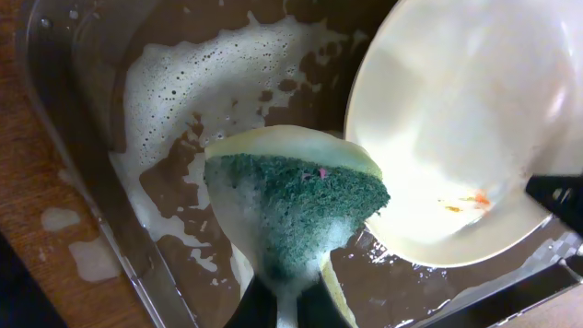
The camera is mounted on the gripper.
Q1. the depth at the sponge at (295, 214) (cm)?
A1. roughly 7 cm

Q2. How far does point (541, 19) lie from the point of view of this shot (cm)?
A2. roughly 18 cm

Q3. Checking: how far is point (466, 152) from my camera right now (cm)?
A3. roughly 20 cm

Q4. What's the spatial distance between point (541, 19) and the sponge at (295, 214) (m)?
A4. roughly 0.22 m

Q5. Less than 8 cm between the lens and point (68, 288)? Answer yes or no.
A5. no

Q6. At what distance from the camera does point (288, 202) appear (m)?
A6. roughly 0.07 m

